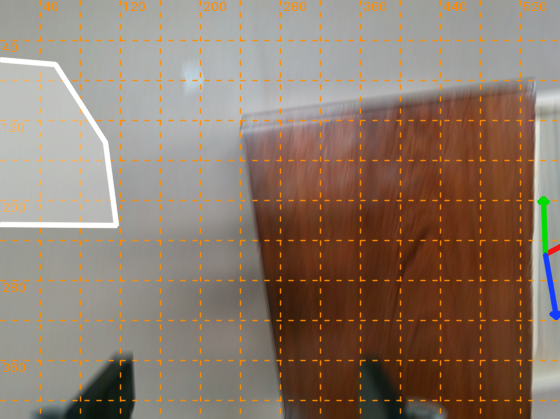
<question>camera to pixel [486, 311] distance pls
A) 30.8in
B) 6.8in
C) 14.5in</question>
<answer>C</answer>
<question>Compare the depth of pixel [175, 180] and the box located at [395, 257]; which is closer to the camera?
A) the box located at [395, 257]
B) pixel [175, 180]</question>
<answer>A</answer>
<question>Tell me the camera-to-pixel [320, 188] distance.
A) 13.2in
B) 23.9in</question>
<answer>A</answer>
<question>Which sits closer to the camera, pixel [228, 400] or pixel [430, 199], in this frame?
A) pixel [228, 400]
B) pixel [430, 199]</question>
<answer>B</answer>
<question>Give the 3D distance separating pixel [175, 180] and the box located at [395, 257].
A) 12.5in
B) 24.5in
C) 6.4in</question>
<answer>A</answer>
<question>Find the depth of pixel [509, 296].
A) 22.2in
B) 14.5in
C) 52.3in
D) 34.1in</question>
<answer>B</answer>
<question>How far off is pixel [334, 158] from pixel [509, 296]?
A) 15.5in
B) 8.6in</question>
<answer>B</answer>
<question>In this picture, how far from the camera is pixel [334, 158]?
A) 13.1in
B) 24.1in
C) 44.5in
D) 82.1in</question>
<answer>A</answer>
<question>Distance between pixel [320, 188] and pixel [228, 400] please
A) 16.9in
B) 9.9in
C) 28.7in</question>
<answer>A</answer>
